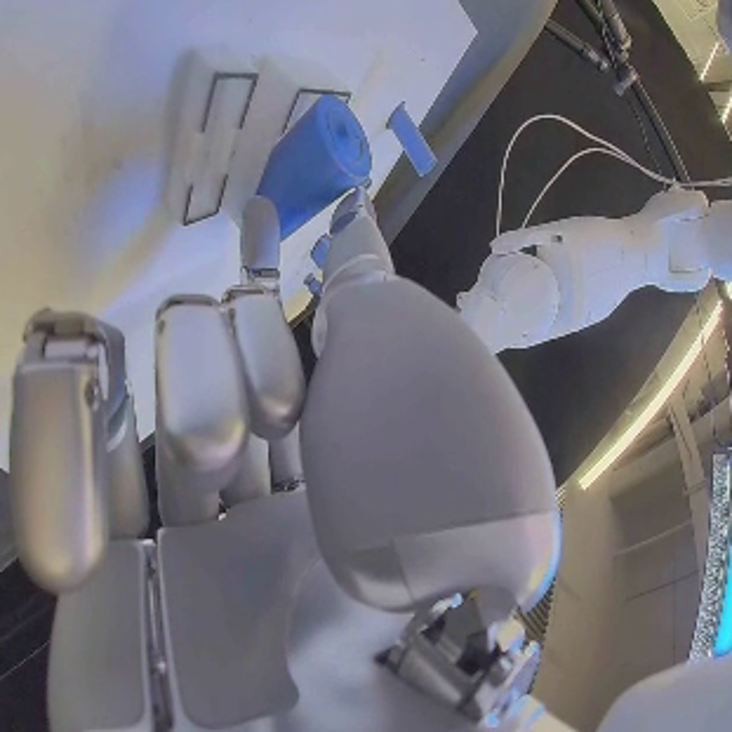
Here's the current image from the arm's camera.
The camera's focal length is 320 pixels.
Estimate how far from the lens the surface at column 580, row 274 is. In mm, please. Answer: About 324 millimeters.
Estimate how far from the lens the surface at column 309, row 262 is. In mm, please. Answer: About 302 millimeters.
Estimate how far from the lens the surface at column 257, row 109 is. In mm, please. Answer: About 91 millimeters.
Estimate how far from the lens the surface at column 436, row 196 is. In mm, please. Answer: About 673 millimeters.
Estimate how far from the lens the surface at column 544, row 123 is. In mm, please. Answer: About 525 millimeters.
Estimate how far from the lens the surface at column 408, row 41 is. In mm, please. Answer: About 151 millimeters.
